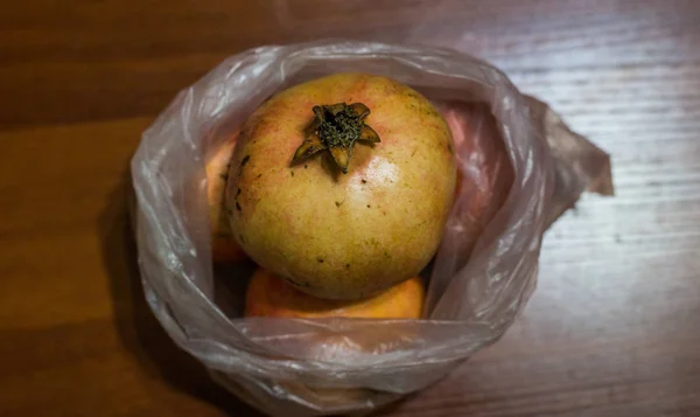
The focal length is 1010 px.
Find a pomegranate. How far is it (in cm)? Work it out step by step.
Position in the image: (343, 183)
Endpoints: (240, 244), (446, 123)
Size in pixels = √((446 − 240)² + (244 − 123)²) = 239 px
Physical size ≈ 9.1 cm
Distance from the camera = focal length × physical size / size in pixels = 1010 × 9.1 / 239 = 38.5 cm
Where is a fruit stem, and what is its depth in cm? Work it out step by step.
Position in the image: (336, 132)
Endpoints: (292, 160), (369, 113)
Size in pixels = √((369 − 292)² + (160 − 113)²) = 90 px
Physical size ≈ 3.2 cm
Distance from the camera = focal length × physical size / size in pixels = 1010 × 3.2 / 90 = 35.9 cm
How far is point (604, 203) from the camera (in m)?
0.500
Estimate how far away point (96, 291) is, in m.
0.489
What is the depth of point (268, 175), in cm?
38.3
